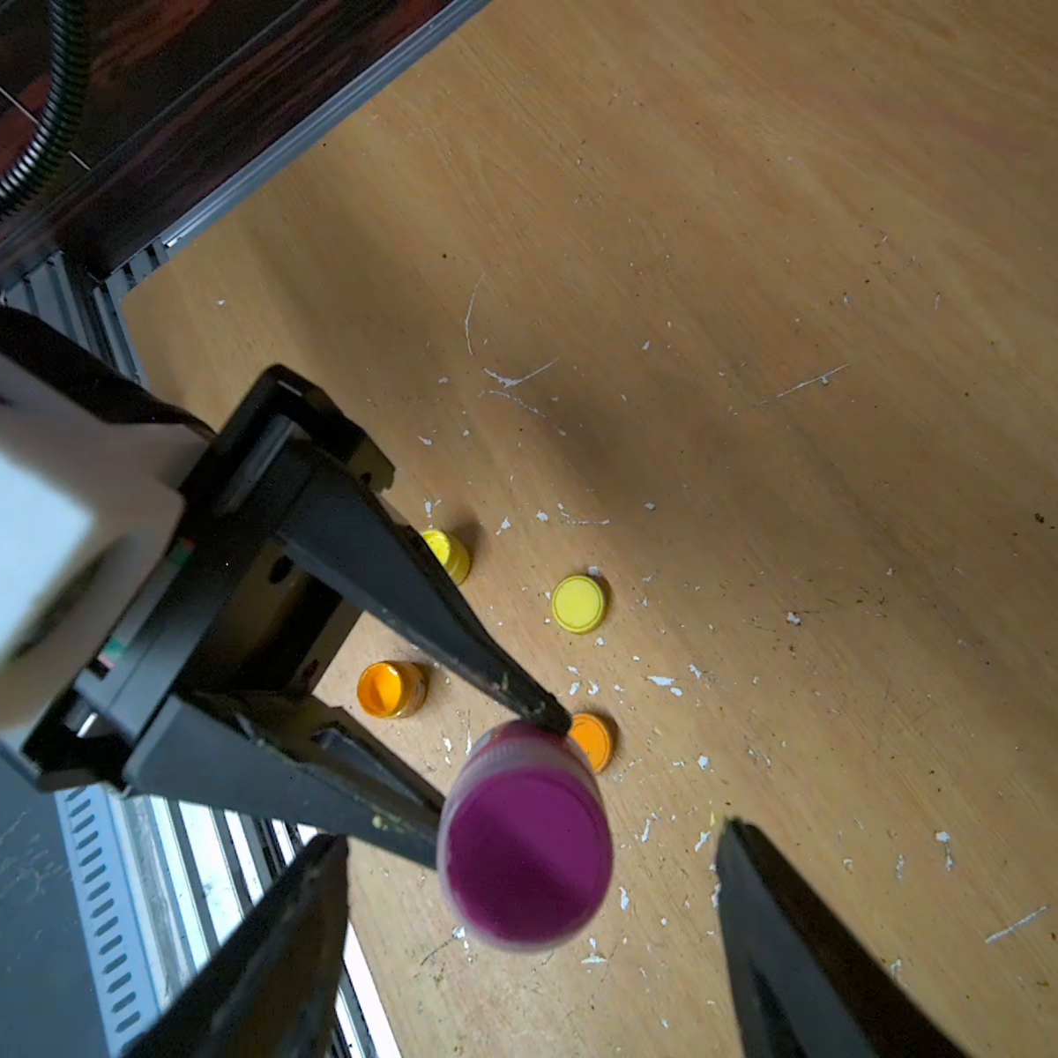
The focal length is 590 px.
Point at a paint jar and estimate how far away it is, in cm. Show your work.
Pixel: (522, 828)
Edges: (438, 835), (609, 835)
Size in the image = 609 − 438 = 171 px
True size ≈ 3.2 cm
Distance from the camera = focal length × true size / size in the image = 590 × 3.2 / 171 = 11.0 cm
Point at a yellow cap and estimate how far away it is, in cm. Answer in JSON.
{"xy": [581, 604], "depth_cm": 36.1}
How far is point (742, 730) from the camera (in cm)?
32.8
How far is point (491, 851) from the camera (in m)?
0.110
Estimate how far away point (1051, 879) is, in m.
0.278
